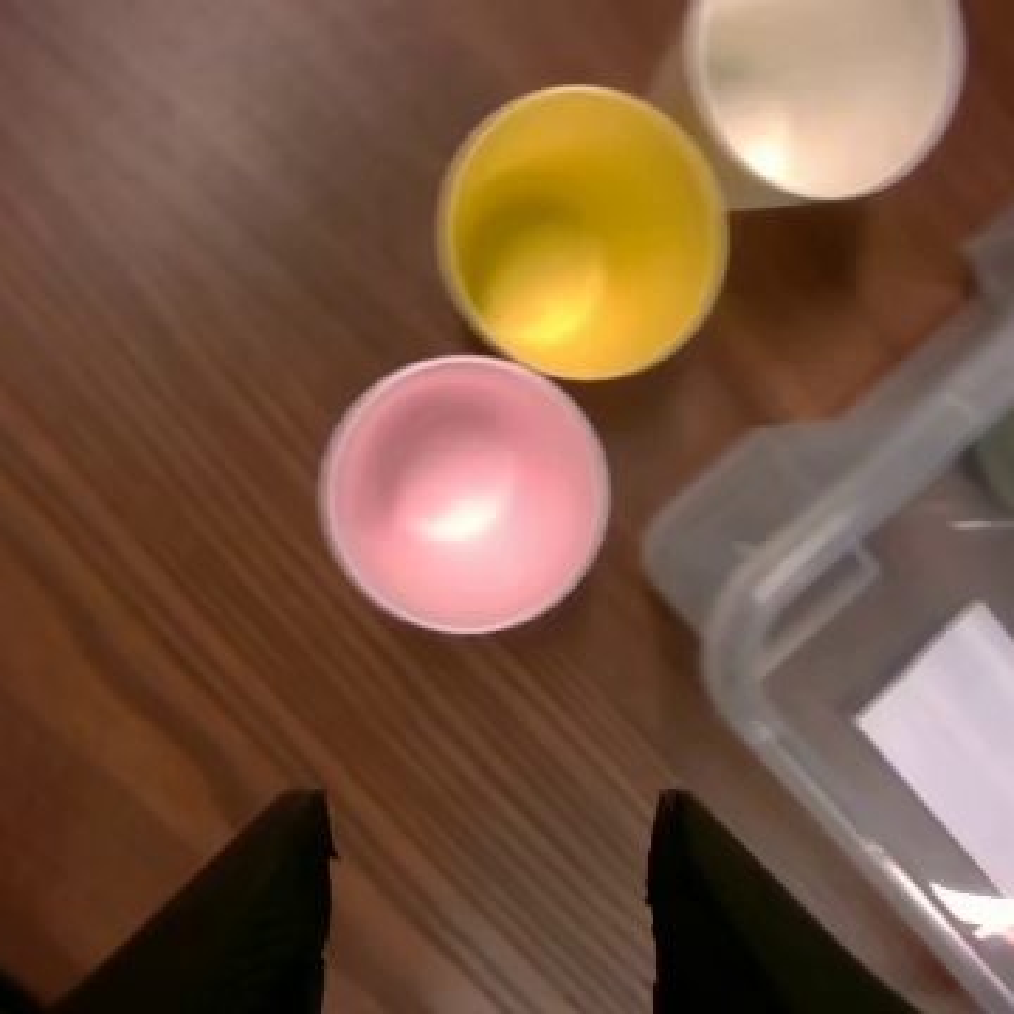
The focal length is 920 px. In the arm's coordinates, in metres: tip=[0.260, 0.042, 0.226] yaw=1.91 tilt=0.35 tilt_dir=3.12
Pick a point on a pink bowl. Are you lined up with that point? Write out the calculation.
Pink bowl: at (460, 468)
Going straight down, the gripper lands at: (409, 520)
Error right in the image ~ 0.018 m
Error up in the image ~ 0.018 m
Image right, in the arm's axes = (cos(yaw), sin(yaw)) = (cos(1.91), sin(1.91)) = (-0.333, 0.943)
Image up, in the arm's axes = (-sin(yaw), cos(yaw)) = (-0.943, -0.333)
Move = error right * image right + error up * image up = 0.018 * (-0.333, 0.943) + 0.018 * (-0.943, -0.333) = (-0.023, 0.011) m
Target = tip + move = (0.260, 0.042) + (-0.023, 0.011) = (0.237, 0.053) m
Distance to move = sqrt((-0.023)**2 + 0.011**2) = 0.025 m
Lined up (within 0.02 m)? 0.025 >= 0.02, so no
